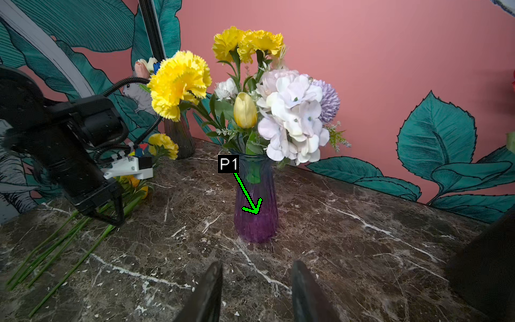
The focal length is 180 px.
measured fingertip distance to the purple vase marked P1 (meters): 0.276
